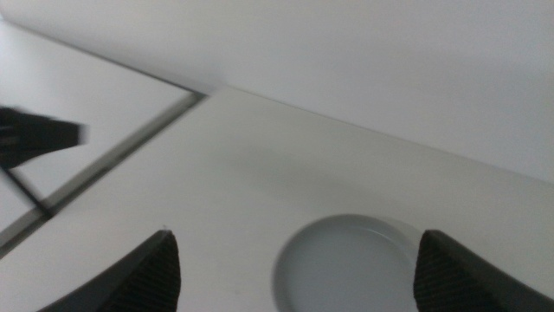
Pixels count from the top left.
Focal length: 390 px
<question>Tell me how far into the scene the surface at [507, 70] sits, measured from the camera. [centimeters]</question>
<answer>48.1cm</answer>
<question>Is the surface at [215, 207] further back in the scene than the surface at [487, 225]?</question>
<answer>Yes</answer>
<question>Find how much deeper the surface at [197, 86] is than the surface at [539, 237] in this image. [centimeters]</question>
<answer>48.5cm</answer>
<question>If I'm looking through this camera, how far away is the surface at [502, 74] in centimeters?</question>
<answer>48.8cm</answer>
<question>Depth reading at the surface at [412, 143] in centimeters?</question>
<answer>64.8cm</answer>
<question>Not the pixel distance, the real one: how far is the surface at [197, 86] from the surface at [539, 237] in centimeters?</question>
<answer>76.2cm</answer>
